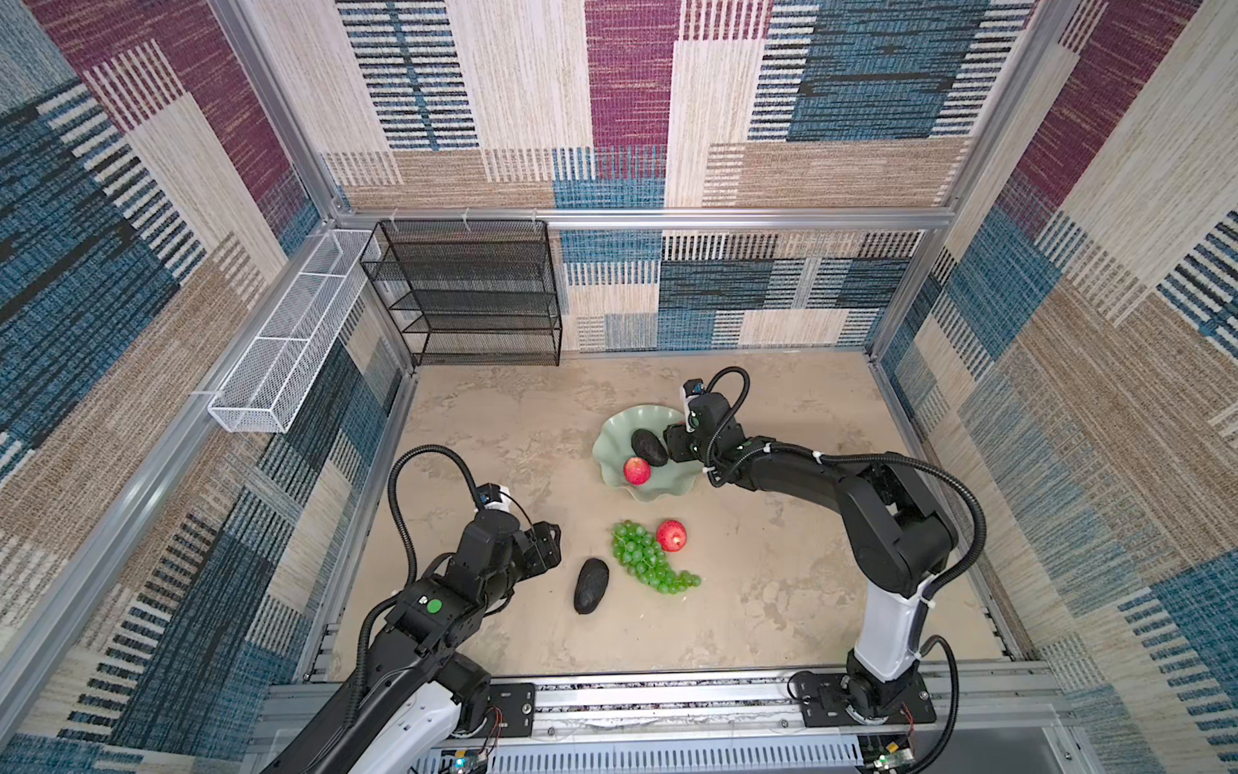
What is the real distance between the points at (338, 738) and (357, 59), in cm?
91.0
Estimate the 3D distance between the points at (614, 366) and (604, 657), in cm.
65.6
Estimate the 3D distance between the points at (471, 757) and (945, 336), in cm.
114.1
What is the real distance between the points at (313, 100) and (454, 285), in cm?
40.3
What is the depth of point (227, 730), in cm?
69.3
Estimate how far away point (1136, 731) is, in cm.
65.2
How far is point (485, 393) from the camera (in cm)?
117.4
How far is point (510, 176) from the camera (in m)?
0.915
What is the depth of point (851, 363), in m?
1.224
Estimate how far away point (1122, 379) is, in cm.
64.8
